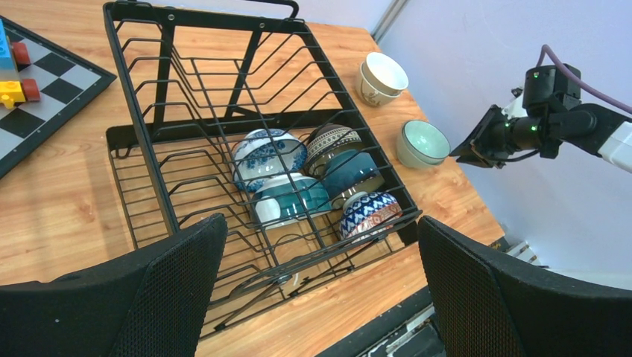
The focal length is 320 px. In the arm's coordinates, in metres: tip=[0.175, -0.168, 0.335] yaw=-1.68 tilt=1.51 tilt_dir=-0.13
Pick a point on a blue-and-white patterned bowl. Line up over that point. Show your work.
Blue-and-white patterned bowl: at (372, 208)
Going straight down, the gripper lands at: (204, 339)
Offset right in the image ≈ 0.178 m
Offset up in the image ≈ 0.173 m
Image right, in the arm's axes = (cos(yaw), sin(yaw)) = (cos(-1.68), sin(-1.68)) = (-0.109, -0.994)
Image up, in the arm's axes = (-sin(yaw), cos(yaw)) = (0.994, -0.109)
Move = offset right × image right + offset up × image up = 0.178 × (-0.109, -0.994) + 0.173 × (0.994, -0.109) = (0.153, -0.196) m
Goal = tip + move = (0.175, -0.168) + (0.153, -0.196) = (0.328, -0.364) m
Distance to move = √(0.153² + (-0.196)²) = 0.249 m
Already lined up (within 0.02 m)? 0.249 ≥ 0.02, so no
